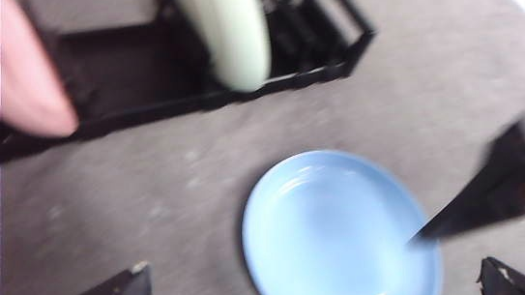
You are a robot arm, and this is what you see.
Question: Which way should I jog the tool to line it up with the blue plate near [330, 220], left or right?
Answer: Relative to the end effector, the blue plate near [330, 220] falls on the right.

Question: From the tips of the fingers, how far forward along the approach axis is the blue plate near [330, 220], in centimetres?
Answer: For the fingertips to be even with the blue plate near [330, 220], the arm must advance 29.4 centimetres.

